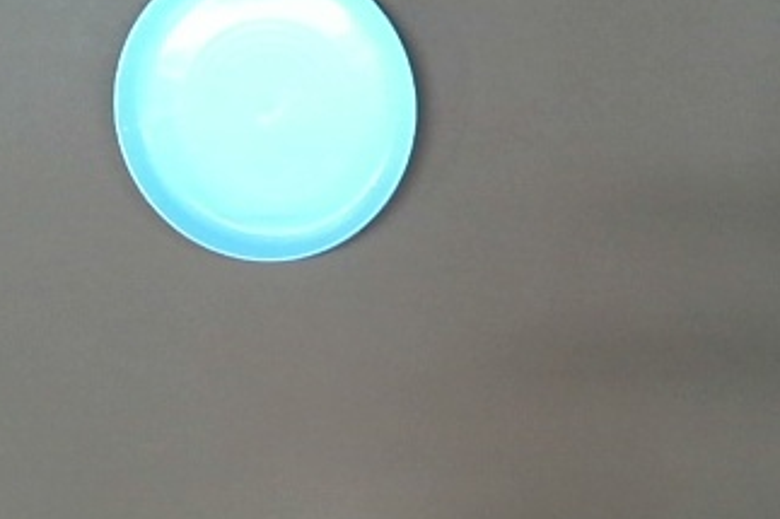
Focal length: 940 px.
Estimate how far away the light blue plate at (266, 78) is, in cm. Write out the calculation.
True size ≈ 18.6 cm
Opposite edges: (114, 106), (416, 106)
Size in pixels = 416 - 114 = 302 px
Depth = focal length · true size / size in pixels = 940 · 18.6 / 302 = 57.9 cm
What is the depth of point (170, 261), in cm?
61.0
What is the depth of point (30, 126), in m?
0.597
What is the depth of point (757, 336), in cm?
59.5
